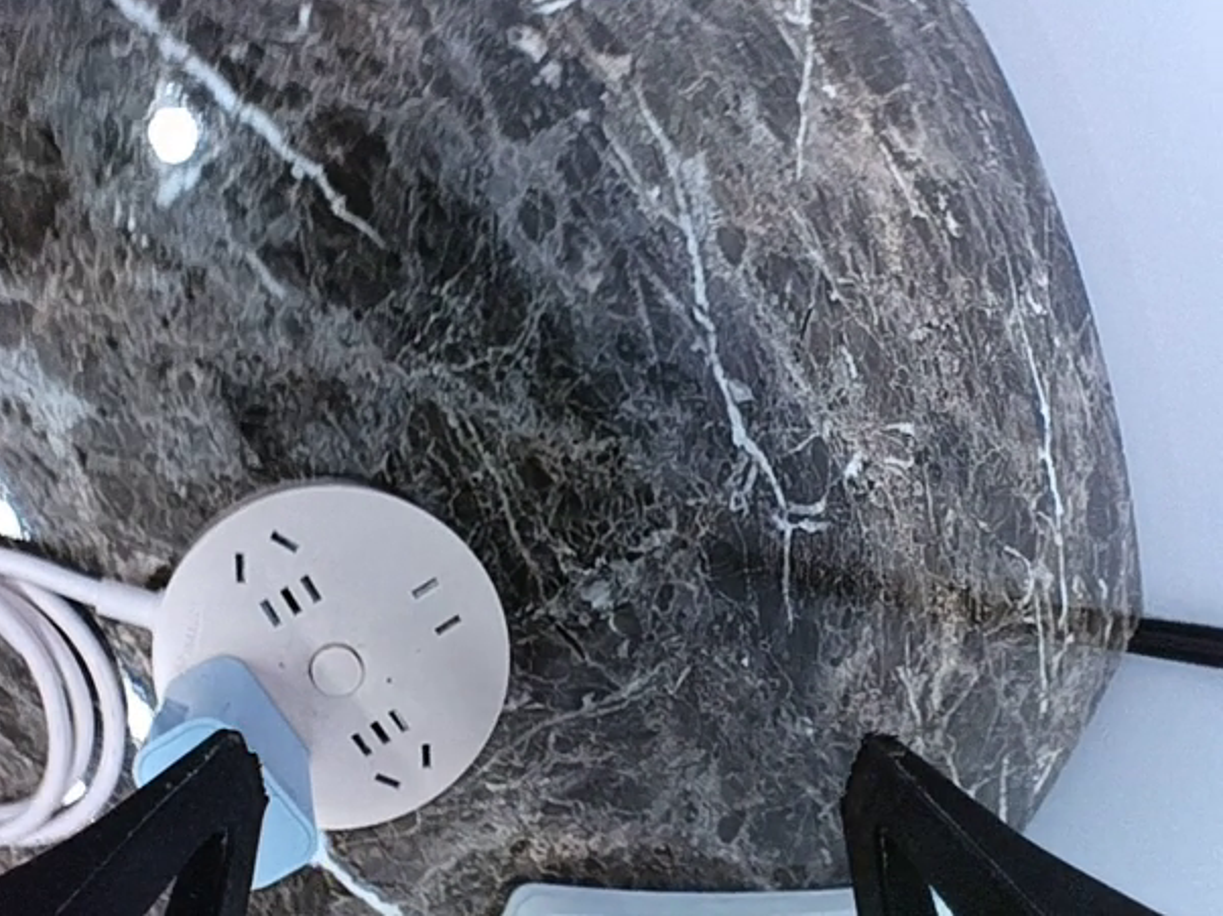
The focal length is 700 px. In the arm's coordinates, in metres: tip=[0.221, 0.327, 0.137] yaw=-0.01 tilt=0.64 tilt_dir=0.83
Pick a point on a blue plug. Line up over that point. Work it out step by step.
Blue plug: at (218, 693)
Where the gripper would land: (398, 628)
Gap right in the image ≈ -0.049 m
Gap up in the image ≈ -0.007 m
Image right, in the arm's axes = (cos(yaw), sin(yaw)) = (cos(-0.01), sin(-0.01)) = (1.000, -0.010)
Image up, in the arm's axes = (-sin(yaw), cos(yaw)) = (0.010, 1.000)
Move = gap right × image right + gap up × image up = -0.049 × (1.000, -0.010) + (-0.007) × (0.010, 1.000) = (-0.049, -0.007) m
Target = tip + move = (0.221, 0.327) + (-0.049, -0.007) = (0.172, 0.320) m
Length of the move = √((-0.049)² + (-0.007)²) = 0.049 m
Lined up before the move (within 0.02 m)? 0.049 ≥ 0.02, so no
